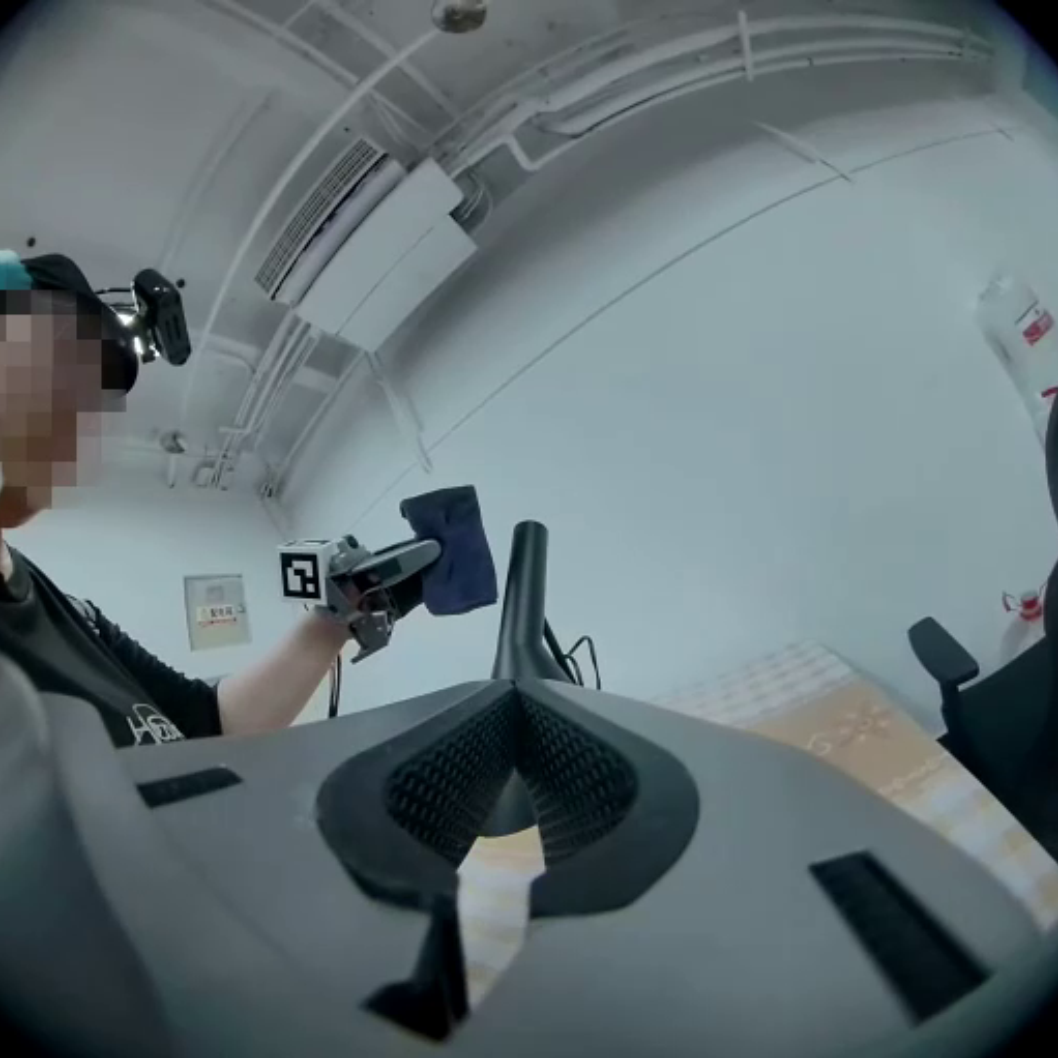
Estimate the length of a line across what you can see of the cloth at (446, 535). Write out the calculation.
Actual size ≈ 14.8 cm
Edge pixels: (435, 491), (465, 612)
Apparent size = sqrt((465 - 435)^2 + (612 - 491)^2) = 125 px
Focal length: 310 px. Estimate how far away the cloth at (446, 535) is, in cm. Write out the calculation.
Depth = focal length * actual size / apparent size = 310 * 14.8 / 125 = 36.7 cm
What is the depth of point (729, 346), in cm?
89.1
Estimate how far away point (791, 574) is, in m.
0.765
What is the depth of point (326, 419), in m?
2.181
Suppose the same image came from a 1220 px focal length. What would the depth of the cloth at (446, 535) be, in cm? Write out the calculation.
Depth = focal length * actual size / apparent size = 1220 * 14.8 / 125 = 144.4 cm
